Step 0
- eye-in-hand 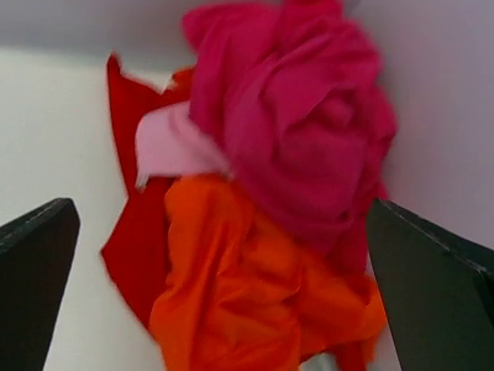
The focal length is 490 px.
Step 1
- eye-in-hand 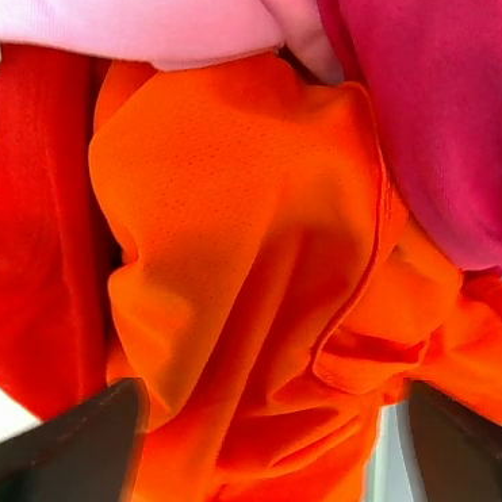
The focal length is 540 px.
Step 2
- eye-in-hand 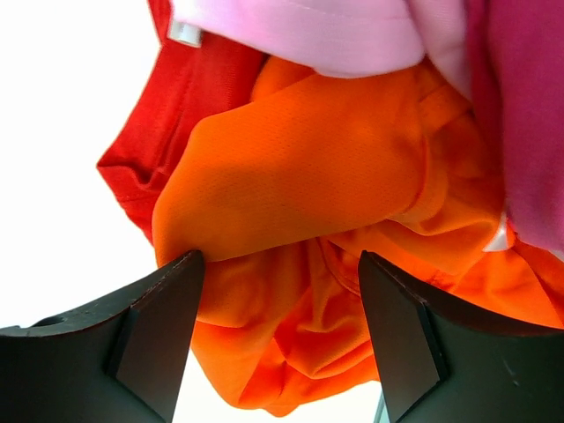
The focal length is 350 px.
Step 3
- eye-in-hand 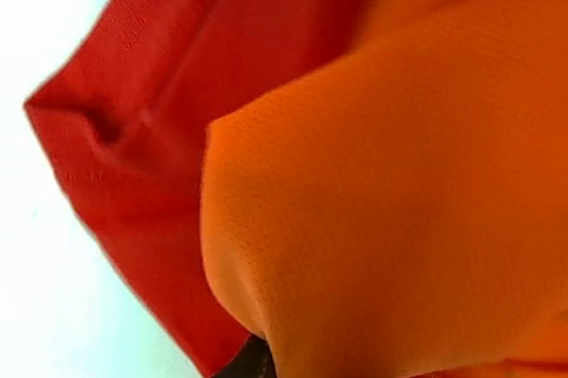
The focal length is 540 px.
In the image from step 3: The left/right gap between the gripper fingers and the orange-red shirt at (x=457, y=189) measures thirty-three millimetres to the right.
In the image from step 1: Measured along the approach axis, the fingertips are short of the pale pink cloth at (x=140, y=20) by forty-five millimetres.
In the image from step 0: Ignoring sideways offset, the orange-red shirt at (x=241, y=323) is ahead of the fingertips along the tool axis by eighty-six millimetres.
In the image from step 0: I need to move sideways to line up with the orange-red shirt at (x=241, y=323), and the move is twenty-one millimetres to the right.
